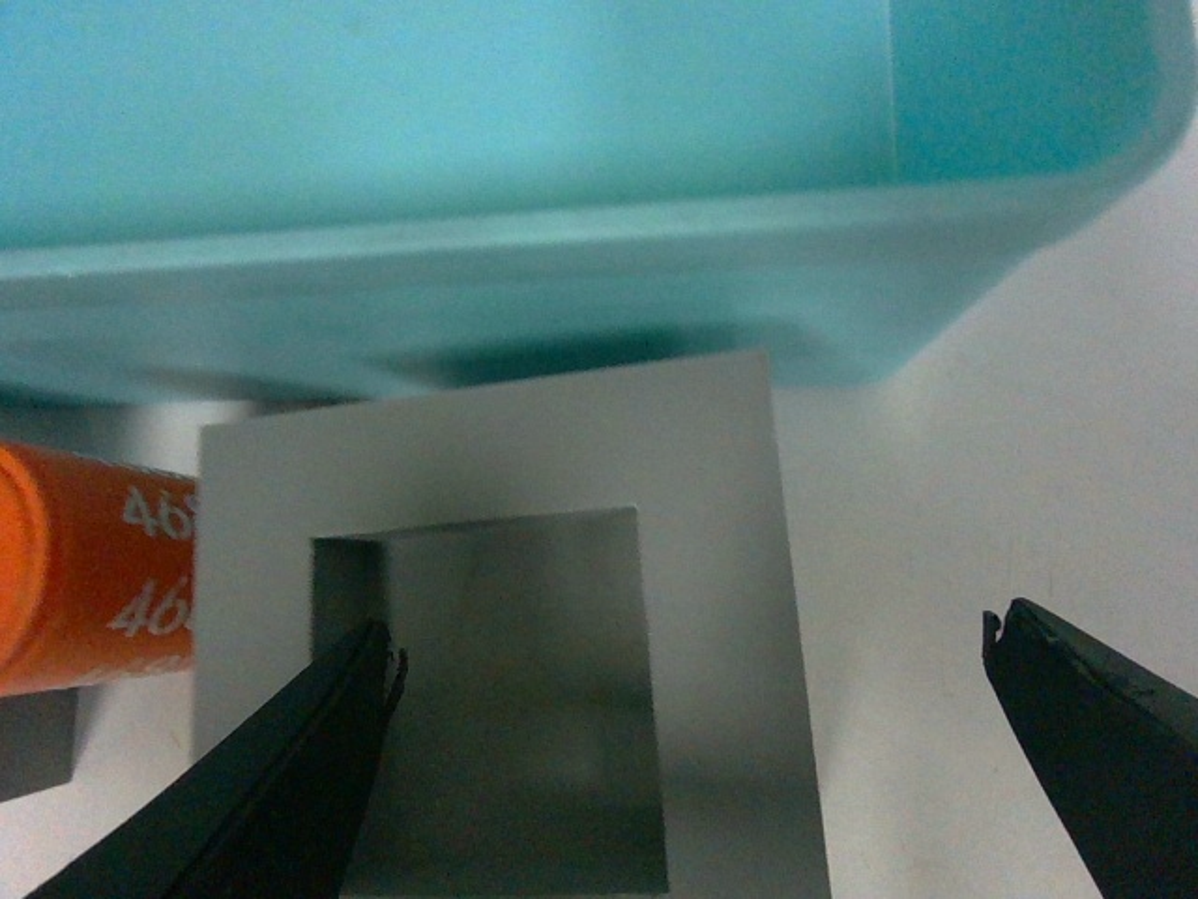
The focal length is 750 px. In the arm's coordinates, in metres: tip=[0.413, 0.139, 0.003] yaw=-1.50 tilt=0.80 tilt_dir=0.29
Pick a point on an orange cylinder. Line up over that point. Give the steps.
Orange cylinder: pixel (98, 534)
Going straight down, the gripper lands at: (663, 626)
Error right in the picture ≈ -0.102 m
Error up in the picture ≈ 0.014 m
Picture right, in the arm's axes = (cos(yaw), sin(yaw)) = (cos(-1.50), sin(-1.50)) = (0.071, -0.997)
Picture up, in the arm's axes = (-sin(yaw), cos(yaw)) = (0.997, 0.071)
Move = error right · picture right + error up · picture up = -0.102 · (0.071, -0.997) + 0.014 · (0.997, 0.071) = (0.007, 0.103) m
New position = tip + move = (0.413, 0.139) + (0.007, 0.103) = (0.420, 0.242) m
Distance to move = √(0.007² + 0.103²) = 0.103 m
Lined up already (within 0.02 m)? 0.103 ≥ 0.02, so no
